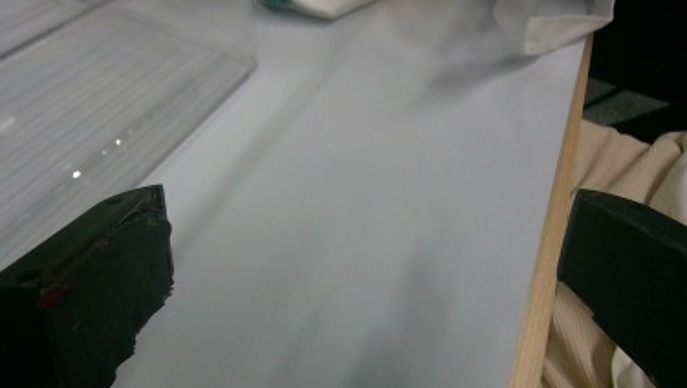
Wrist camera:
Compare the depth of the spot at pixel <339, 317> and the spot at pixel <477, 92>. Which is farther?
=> The spot at pixel <477, 92>.
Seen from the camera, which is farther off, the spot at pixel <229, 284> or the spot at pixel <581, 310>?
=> The spot at pixel <581, 310>.
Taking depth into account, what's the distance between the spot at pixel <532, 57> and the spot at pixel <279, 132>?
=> 19.6 cm.
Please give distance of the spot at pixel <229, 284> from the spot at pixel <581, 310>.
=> 18.4 cm.
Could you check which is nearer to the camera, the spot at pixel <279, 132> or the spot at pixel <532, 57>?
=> The spot at pixel <279, 132>.
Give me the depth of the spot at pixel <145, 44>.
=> 23.9 cm.
